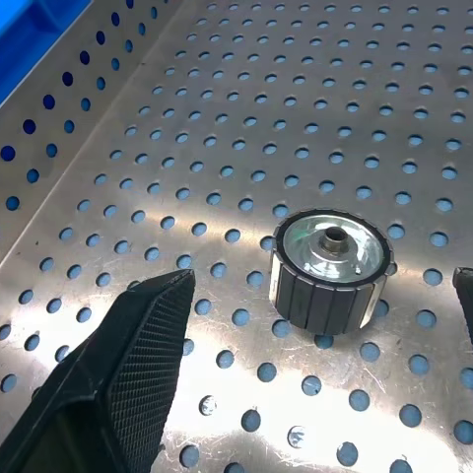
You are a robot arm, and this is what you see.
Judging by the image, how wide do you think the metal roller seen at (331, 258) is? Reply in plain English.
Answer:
The real width of the metal roller seen at (331, 258) is roughly 4.1 centimeters.
